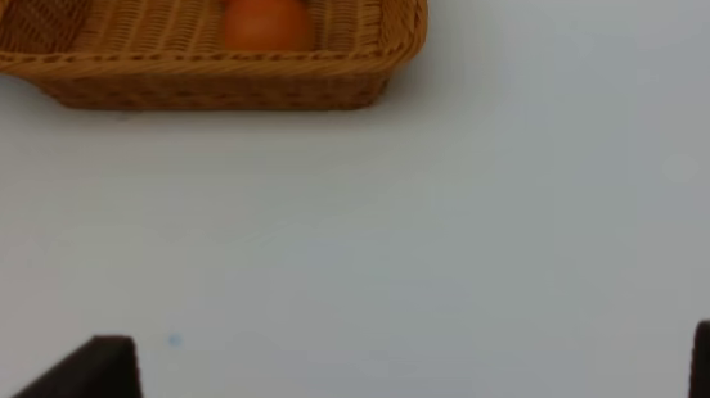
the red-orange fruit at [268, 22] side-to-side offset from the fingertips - 0.085 m left
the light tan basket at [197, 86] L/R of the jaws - left
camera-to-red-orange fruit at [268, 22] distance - 0.531 m
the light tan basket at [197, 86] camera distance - 0.517 m
